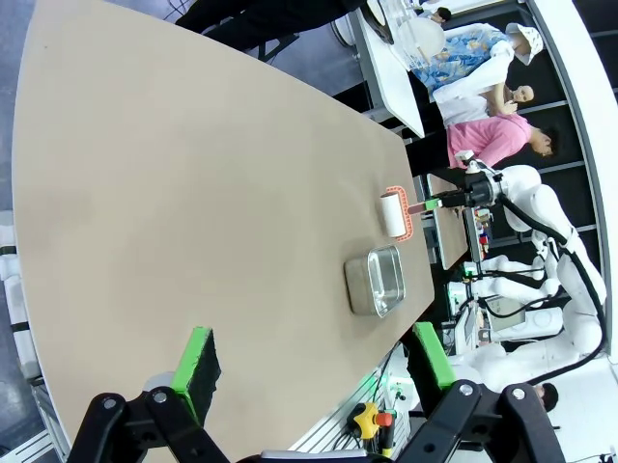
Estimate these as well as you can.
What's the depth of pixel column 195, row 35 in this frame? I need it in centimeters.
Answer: about 41.4 centimeters
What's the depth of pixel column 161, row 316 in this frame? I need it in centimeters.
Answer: about 31.8 centimeters
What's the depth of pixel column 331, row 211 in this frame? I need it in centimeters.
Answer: about 64.5 centimeters
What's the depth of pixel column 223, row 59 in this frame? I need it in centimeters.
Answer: about 45.8 centimeters
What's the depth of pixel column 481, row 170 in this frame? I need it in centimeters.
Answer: about 82.1 centimeters
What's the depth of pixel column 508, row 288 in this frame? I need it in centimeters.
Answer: about 184.3 centimeters
